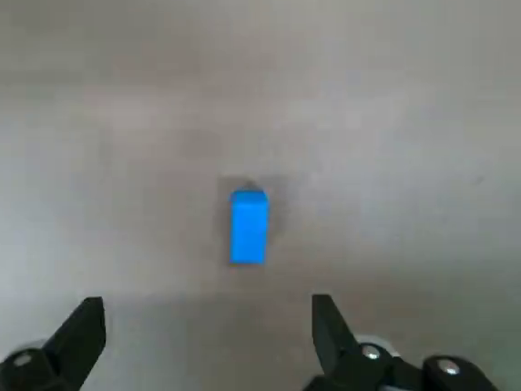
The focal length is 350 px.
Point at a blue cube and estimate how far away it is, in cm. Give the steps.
Location: (249, 225)
Endpoints: (231, 225), (268, 226)
Size in pixels = sqrt((268 - 231)^2 + (226 - 225)^2) = 37 px
Real size ≈ 2.2 cm
Distance from the camera = focal length * real size / size in pixels = 350 * 2.2 / 37 = 20.8 cm
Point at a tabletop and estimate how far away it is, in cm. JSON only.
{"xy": [393, 89], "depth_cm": 21.2}
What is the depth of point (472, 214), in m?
0.24
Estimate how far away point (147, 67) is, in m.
0.20
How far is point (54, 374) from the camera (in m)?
0.09
